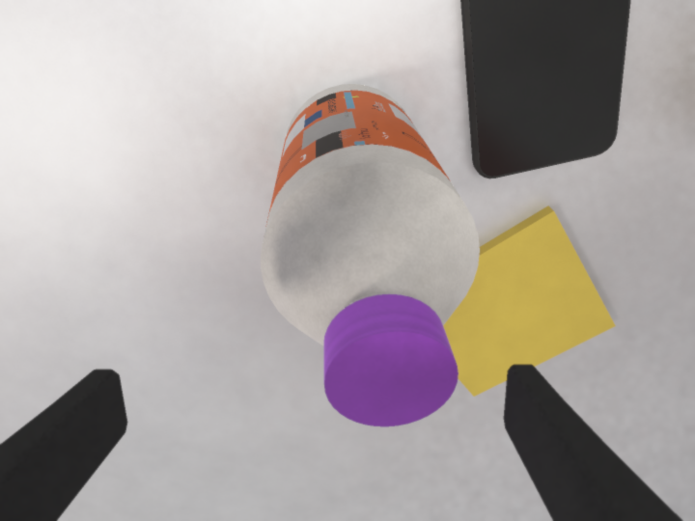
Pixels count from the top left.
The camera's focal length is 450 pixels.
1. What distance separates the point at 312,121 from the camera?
about 17.8 centimeters
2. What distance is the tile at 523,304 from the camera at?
about 28.3 centimeters
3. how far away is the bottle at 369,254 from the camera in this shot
about 11.2 centimeters
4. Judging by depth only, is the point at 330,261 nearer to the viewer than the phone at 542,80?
yep
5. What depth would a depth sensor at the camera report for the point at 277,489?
about 38.7 centimeters
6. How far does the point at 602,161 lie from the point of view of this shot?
about 24.3 centimeters
